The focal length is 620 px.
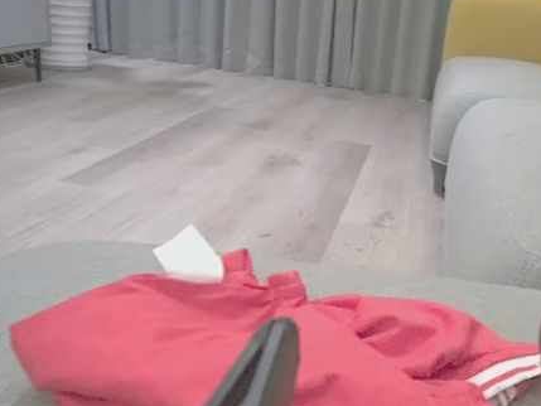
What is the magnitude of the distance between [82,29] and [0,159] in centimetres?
151.6

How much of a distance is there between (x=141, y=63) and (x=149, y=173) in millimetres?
2023

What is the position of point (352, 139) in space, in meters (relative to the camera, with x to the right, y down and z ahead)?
(0.325, -0.249, 2.465)

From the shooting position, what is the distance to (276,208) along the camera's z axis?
165.2 cm

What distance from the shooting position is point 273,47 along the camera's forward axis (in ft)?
12.237

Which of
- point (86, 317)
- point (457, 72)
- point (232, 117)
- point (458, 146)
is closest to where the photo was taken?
point (86, 317)

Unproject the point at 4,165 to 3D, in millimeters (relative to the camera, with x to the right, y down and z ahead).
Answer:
(-682, -88, 1839)

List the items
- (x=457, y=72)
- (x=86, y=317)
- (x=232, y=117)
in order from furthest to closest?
(x=232, y=117)
(x=457, y=72)
(x=86, y=317)

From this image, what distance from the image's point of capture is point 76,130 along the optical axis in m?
2.233

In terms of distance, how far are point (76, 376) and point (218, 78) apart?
132.36 inches

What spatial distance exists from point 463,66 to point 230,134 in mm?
884

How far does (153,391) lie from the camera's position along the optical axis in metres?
0.226

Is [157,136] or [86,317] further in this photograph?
[157,136]

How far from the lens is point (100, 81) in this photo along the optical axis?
3095 mm

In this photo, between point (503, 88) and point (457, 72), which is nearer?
point (503, 88)

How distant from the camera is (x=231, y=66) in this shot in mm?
3819

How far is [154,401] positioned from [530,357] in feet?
0.581

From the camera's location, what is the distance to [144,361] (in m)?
0.242

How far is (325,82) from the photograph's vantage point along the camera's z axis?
12.189 ft

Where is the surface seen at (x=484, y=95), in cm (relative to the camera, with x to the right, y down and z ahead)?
(58.6, -30.3, 167.1)

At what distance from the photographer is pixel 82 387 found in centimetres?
24.6

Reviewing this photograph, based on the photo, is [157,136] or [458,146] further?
[157,136]

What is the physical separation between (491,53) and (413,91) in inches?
37.00
